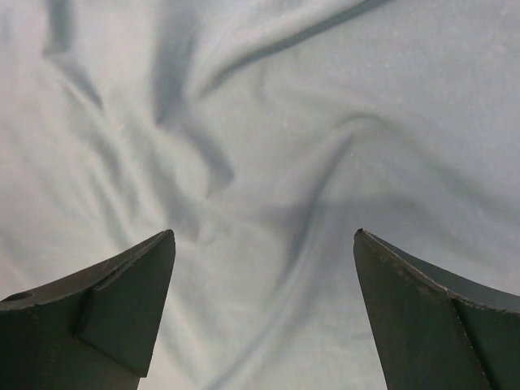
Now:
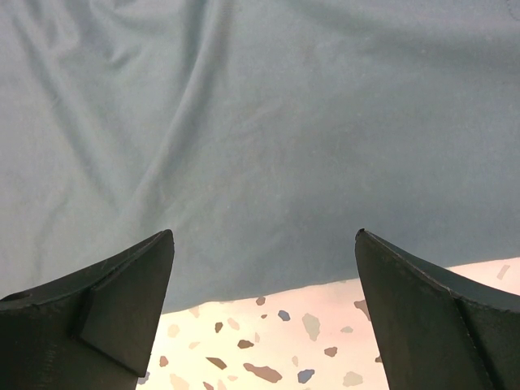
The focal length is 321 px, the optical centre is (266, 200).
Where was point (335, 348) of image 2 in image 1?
out of view
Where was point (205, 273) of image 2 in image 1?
out of view
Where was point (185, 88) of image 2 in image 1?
[282, 284]
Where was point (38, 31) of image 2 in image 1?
[114, 185]
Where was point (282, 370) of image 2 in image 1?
out of view
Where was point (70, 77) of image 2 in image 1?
hidden
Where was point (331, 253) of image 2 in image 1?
out of view
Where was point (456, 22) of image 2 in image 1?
out of view
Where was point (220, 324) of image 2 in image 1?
out of view
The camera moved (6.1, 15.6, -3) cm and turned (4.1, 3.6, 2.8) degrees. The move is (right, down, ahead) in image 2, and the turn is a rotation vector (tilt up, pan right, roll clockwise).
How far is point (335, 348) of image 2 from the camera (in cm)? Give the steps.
Same point in image 1: out of view, so can't triangulate
Estimated depth ≈ 23.2 cm
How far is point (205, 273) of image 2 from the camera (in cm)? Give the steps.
Same point in image 1: out of view, so can't triangulate
Estimated depth ≈ 25.2 cm
